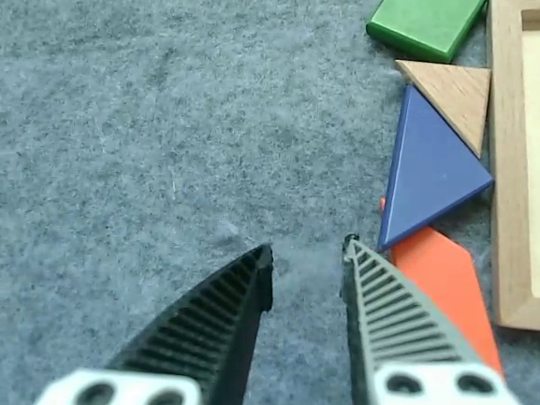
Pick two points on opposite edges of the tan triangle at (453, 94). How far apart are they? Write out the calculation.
True size ≈ 2.2 cm
Edges: (437, 109), (483, 68)
Size in pixels = √((483 − 437)² + (109 − 68)²) = 62 px
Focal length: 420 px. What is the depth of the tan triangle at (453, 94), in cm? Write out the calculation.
Depth = focal length × true size / size in pixels = 420 × 2.2 / 62 = 14.9 cm
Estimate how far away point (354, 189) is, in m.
0.159
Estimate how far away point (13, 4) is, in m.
0.217
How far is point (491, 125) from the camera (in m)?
0.150
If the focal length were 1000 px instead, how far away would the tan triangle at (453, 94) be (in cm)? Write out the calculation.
Depth = focal length × true size / size in pixels = 1000 × 2.2 / 62 = 35.5 cm
